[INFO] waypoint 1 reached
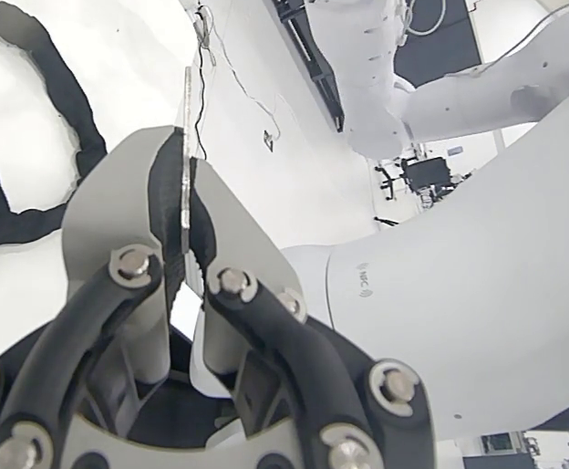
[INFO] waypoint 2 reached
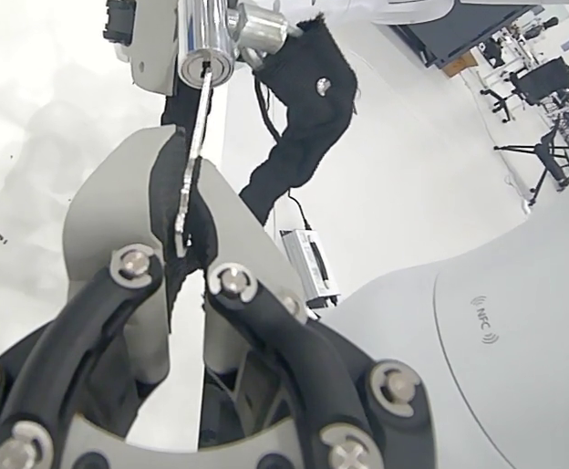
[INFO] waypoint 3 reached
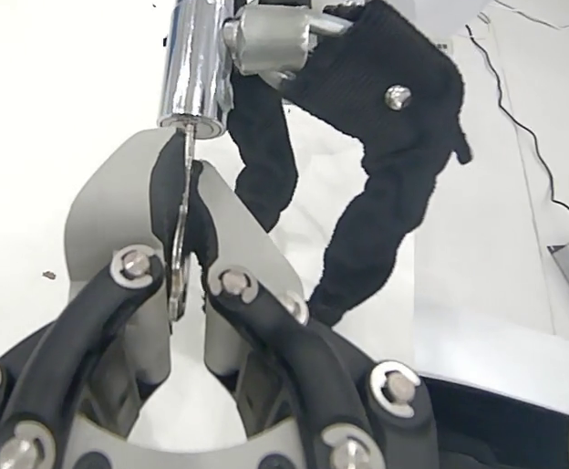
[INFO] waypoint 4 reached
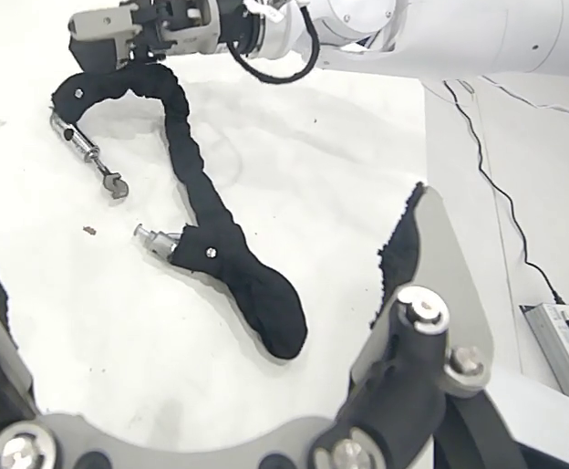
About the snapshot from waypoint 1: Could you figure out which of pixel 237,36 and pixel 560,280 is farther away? pixel 237,36
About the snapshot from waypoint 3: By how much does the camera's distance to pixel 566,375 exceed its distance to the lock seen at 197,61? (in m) approx. 0.65 metres
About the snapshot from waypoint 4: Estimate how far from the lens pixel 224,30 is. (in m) approx. 0.35 metres
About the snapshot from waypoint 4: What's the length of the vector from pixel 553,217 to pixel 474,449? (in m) approx. 2.07 metres
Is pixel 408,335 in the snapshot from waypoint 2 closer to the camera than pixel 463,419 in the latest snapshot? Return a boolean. false
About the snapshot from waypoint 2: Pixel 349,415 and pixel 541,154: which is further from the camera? pixel 541,154
